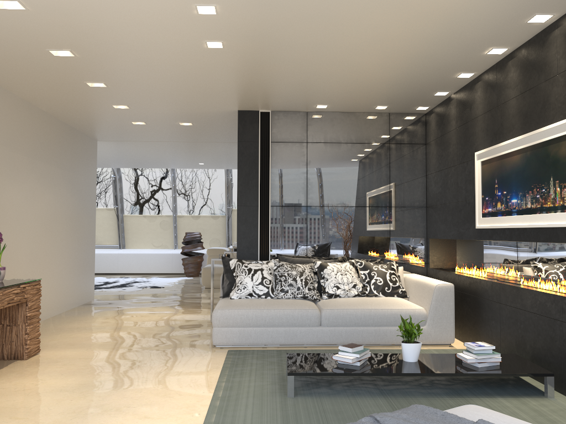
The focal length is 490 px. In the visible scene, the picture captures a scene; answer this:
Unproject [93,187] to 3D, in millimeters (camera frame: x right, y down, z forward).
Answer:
(-3402, -441, 8784)

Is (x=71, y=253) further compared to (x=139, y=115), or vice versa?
(x=71, y=253)

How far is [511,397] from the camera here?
364cm

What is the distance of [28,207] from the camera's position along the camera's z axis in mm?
6330

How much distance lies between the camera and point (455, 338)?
574 centimetres

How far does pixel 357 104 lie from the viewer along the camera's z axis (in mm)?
6346

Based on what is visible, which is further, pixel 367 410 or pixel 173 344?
pixel 173 344

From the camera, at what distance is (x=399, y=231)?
6.73 metres

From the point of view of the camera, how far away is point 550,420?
3.20m

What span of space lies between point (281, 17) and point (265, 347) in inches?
129

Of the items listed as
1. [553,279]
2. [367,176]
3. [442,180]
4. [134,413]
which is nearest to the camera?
[134,413]

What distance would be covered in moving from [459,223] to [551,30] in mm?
2377

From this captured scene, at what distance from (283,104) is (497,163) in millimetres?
2804

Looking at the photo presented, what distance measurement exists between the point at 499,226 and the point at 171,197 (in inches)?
433

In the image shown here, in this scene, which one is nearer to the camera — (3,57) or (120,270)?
(3,57)

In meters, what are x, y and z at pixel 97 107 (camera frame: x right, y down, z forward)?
(-2.50, -1.41, 6.58)

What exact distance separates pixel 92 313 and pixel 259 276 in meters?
3.11

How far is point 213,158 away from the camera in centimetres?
1112

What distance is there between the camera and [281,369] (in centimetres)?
438

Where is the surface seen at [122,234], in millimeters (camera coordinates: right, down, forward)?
(-4699, 674, 14393)

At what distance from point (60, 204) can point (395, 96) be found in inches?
200

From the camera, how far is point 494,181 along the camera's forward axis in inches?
189

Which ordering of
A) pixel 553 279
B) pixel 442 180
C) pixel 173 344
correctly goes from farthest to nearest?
pixel 442 180 > pixel 173 344 > pixel 553 279
